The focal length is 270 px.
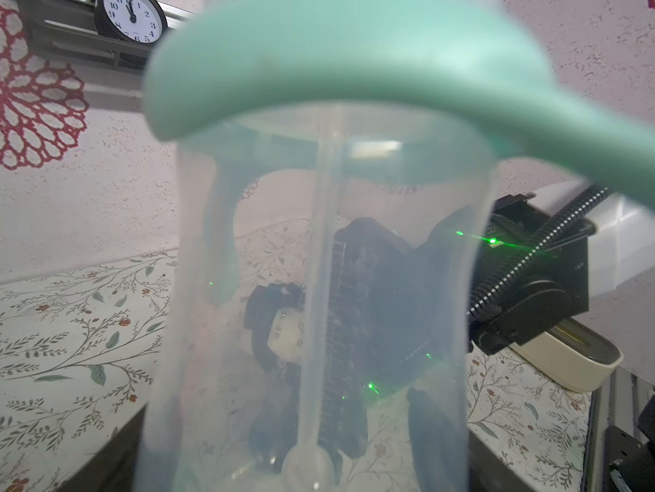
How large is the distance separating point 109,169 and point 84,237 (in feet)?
0.44

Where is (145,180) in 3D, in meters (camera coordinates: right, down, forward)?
(-0.369, -0.125, 0.521)

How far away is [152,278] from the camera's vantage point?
1.596 ft

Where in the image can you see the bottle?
(321, 264)

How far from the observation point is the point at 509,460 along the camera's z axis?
38.4 cm

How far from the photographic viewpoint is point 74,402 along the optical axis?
0.963ft

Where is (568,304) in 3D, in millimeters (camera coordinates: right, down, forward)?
(137, 31, 173)

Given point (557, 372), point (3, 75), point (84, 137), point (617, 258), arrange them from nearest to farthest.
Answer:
1. point (617, 258)
2. point (3, 75)
3. point (84, 137)
4. point (557, 372)

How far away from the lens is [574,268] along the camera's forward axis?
0.17 m

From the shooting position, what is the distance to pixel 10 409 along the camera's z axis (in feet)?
0.89

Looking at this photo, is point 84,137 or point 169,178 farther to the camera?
point 169,178

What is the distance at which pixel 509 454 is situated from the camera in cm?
39.0

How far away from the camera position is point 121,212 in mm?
513

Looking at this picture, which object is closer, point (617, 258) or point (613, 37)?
point (617, 258)

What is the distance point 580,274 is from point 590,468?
0.40 metres

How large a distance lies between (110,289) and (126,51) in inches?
13.71

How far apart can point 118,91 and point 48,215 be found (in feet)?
0.78

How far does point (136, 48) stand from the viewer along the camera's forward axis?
13.69 inches
